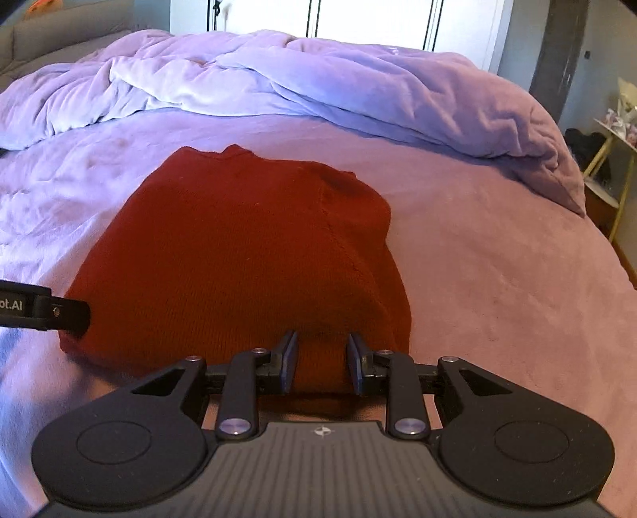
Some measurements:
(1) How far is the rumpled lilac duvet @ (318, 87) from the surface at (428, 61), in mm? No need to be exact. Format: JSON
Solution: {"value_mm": 208}
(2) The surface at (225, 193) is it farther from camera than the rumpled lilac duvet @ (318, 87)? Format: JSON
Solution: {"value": false}
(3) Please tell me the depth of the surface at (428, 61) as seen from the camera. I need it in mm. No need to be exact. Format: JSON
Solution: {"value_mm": 408}
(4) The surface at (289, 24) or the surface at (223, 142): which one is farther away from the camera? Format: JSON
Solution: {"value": "surface at (289, 24)"}
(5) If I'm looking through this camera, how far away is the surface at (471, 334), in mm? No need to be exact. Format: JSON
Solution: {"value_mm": 196}
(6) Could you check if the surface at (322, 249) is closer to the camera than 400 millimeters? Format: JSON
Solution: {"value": true}
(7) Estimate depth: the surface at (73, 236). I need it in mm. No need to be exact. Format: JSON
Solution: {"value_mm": 227}
